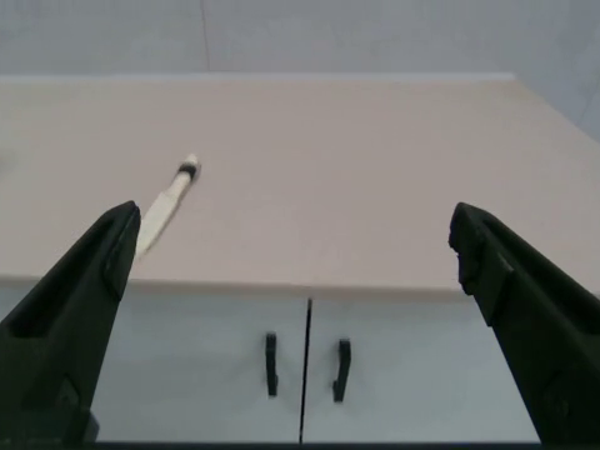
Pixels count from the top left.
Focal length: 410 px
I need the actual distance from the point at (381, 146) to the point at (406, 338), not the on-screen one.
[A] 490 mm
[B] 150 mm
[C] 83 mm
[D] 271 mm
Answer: [D] 271 mm
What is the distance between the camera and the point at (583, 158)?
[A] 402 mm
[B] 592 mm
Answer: [B] 592 mm
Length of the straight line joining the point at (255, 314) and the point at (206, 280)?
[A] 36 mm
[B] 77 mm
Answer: [B] 77 mm
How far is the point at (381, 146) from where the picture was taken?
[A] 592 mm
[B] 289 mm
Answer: [A] 592 mm
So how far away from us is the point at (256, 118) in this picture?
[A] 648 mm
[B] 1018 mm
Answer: [A] 648 mm
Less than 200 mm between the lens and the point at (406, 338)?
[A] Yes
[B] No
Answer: [B] No
